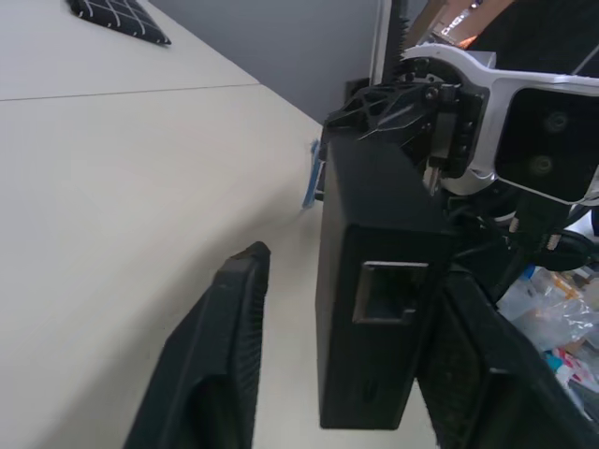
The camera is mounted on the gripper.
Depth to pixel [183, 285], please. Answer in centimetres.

23.5 cm.

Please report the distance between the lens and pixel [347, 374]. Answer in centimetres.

7.8 cm.

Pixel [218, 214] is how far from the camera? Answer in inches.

12.3 in.

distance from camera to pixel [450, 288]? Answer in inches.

3.0 in.

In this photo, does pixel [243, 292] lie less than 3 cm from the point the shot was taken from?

Nope.

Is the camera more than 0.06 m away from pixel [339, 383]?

Yep.

